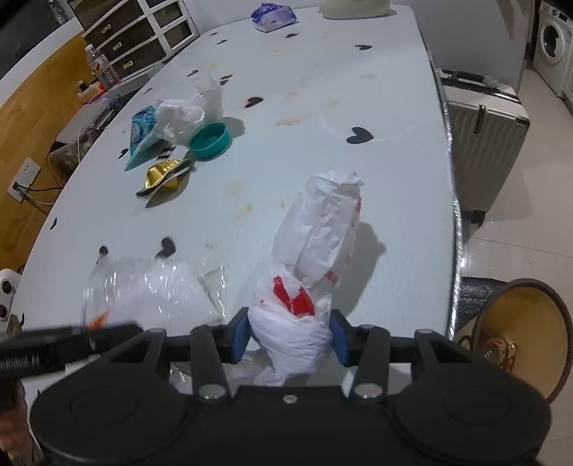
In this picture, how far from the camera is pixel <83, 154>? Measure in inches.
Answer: 25.6 in
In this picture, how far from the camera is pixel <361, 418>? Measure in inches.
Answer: 1.9 in
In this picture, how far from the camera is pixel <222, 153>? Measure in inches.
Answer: 11.5 in
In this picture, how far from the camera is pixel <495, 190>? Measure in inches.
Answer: 28.8 in
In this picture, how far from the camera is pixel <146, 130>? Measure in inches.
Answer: 12.1 in
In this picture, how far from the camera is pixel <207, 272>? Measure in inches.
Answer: 8.7 in
